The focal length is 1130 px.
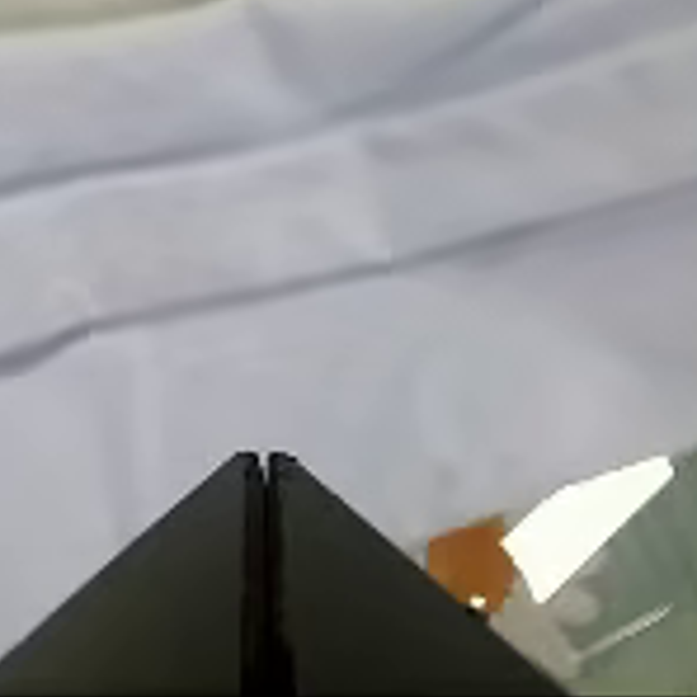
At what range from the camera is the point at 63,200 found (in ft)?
1.040

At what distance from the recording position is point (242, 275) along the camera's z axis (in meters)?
0.347

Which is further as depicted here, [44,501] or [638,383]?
[638,383]

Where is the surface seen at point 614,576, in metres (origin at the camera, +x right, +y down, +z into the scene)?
(0.098, 0.084, 0.425)

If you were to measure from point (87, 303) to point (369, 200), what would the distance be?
106 mm

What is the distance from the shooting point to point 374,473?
0.369m

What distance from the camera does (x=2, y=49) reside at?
310 mm

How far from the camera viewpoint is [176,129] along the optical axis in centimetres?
33.9

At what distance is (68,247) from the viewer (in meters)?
0.317

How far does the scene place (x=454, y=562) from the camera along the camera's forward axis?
1.260 ft

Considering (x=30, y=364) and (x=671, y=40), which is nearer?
(x=30, y=364)

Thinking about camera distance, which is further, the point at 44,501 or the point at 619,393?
the point at 619,393

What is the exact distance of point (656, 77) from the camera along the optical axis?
1.507 feet

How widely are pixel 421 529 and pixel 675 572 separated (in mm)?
123

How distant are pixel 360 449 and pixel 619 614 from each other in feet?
0.425

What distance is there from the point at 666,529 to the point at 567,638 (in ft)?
0.210

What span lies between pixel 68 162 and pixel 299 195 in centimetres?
7.7

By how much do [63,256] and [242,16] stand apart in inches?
3.94

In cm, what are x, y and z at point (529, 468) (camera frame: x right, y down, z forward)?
(6.4, 4.2, 40.5)

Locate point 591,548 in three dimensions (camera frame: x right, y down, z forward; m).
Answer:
(0.088, 0.073, 0.419)

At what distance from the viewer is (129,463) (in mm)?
322
